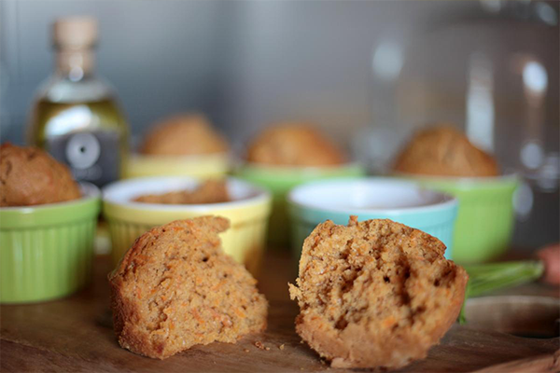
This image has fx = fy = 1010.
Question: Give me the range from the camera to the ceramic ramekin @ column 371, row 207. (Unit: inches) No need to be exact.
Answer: 22 in.

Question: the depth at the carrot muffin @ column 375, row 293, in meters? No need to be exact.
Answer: 0.44 m.

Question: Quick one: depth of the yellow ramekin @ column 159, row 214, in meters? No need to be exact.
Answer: 0.52 m.

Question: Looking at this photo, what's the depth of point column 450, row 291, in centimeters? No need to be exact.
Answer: 43 cm.

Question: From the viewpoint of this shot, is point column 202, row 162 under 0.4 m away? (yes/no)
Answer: No.

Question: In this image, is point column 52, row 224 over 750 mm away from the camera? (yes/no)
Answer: No.

